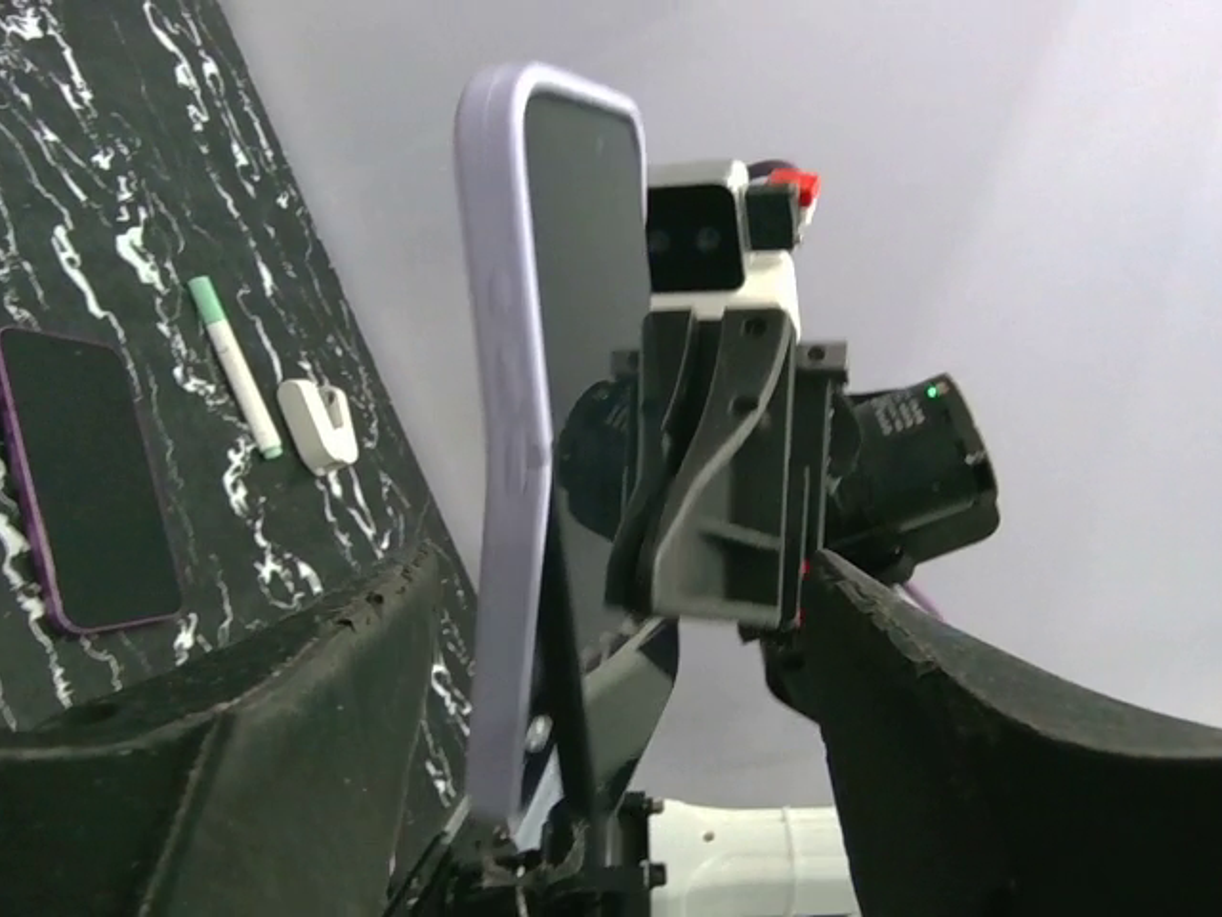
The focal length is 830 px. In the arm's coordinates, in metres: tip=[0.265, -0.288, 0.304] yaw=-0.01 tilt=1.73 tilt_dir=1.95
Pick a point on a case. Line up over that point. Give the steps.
Case: at (497, 480)
Where the gripper would land: (530, 597)
Offset right in the image: about -0.022 m
Offset up in the image: about 0.004 m
Image right, in the arm's axes = (cos(yaw), sin(yaw)) = (cos(-0.01), sin(-0.01)) = (1.000, -0.010)
Image up, in the arm's axes = (-sin(yaw), cos(yaw)) = (0.010, 1.000)
Move = offset right * image right + offset up * image up = -0.022 * (1.000, -0.010) + 0.004 * (0.010, 1.000) = (-0.022, 0.004) m
New position = tip + move = (0.265, -0.288) + (-0.022, 0.004) = (0.243, -0.284) m
Length of the move = sqrt((-0.022)^2 + 0.004^2) = 0.022 m
Lined up before moving (within 0.02 m)? 0.022 >= 0.02, so no
